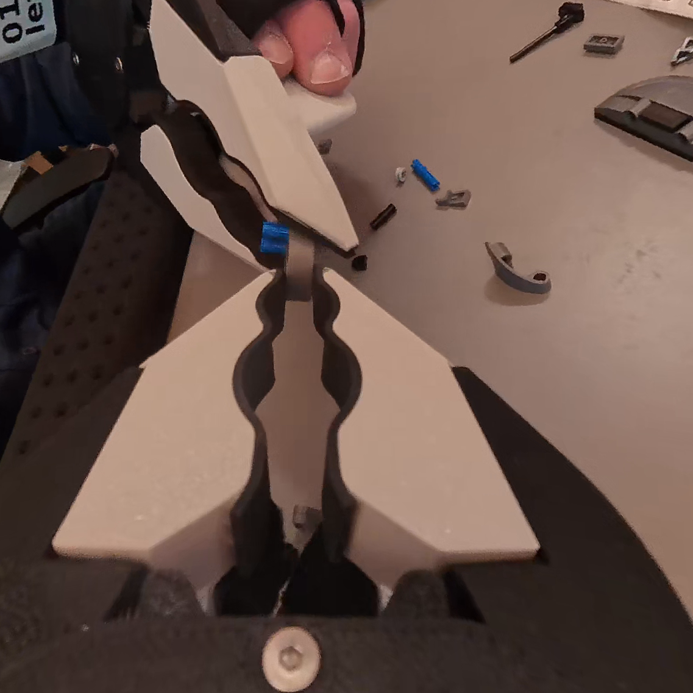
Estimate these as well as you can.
Tell me if the point at (642, 71) is beyond 5 inches from the camera.
=> yes
Tell me if the point at (375, 436) is beyond 1.8 inches from the camera.
=> yes
Tell me if the point at (95, 48) is beyond 10 inches from the camera.
=> no
